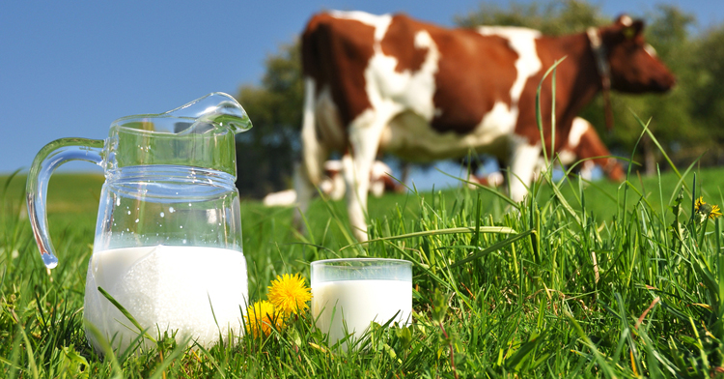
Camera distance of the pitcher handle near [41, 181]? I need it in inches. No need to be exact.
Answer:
26
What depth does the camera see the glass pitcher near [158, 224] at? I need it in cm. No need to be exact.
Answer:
64
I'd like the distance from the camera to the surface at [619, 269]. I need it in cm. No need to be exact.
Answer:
67
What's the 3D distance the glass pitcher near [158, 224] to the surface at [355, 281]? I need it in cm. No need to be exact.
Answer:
18
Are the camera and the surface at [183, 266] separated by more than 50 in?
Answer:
No.
